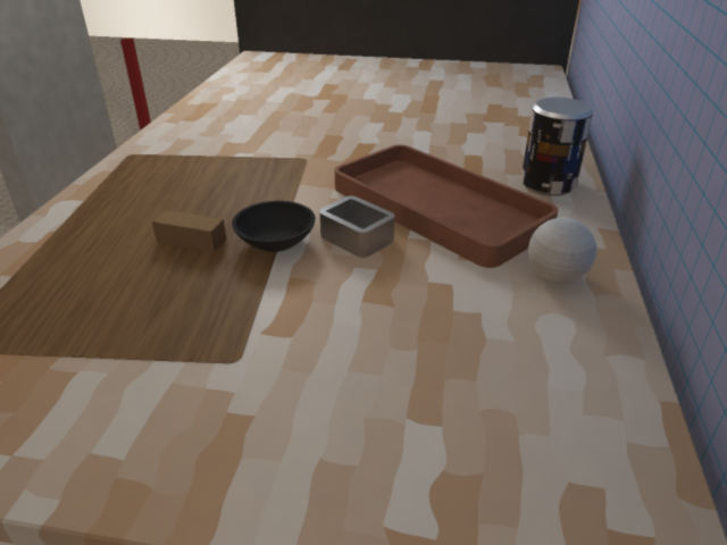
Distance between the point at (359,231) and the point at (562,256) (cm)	21.1cm
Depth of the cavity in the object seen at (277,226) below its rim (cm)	2.2cm
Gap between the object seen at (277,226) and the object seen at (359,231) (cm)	0.6cm
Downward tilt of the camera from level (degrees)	35°
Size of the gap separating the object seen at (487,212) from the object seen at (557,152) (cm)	5.5cm
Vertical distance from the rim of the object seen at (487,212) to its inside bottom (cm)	2.2cm
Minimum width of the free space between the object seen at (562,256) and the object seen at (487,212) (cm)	2.0cm
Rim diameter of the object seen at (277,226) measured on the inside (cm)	8.5cm
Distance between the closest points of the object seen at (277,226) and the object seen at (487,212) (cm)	8.9cm
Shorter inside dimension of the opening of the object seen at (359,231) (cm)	4.3cm
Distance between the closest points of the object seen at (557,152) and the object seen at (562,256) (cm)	15.4cm
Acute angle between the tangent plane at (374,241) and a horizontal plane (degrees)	90°
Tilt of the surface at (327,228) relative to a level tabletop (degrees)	90°
